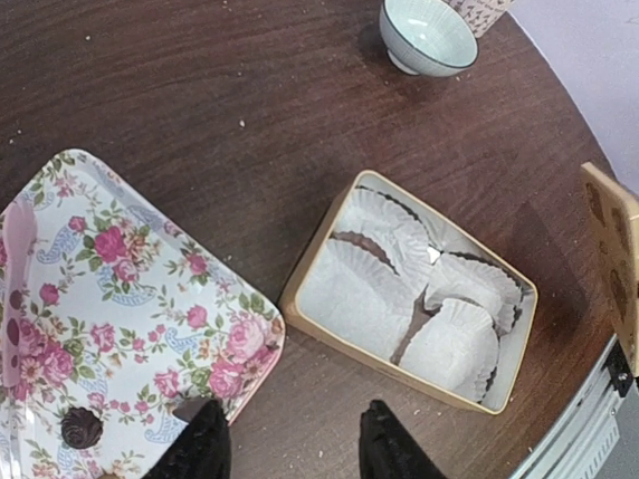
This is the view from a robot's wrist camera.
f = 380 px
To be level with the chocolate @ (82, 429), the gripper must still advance 5.5 centimeters.
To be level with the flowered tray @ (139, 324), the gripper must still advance 12.0 centimeters.
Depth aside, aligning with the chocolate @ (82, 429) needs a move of 13.5 centimeters left and 11.2 centimeters down.
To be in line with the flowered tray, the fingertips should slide 10.4 centimeters left.
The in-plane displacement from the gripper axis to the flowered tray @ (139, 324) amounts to 10.4 centimeters left and 7.1 centimeters down.
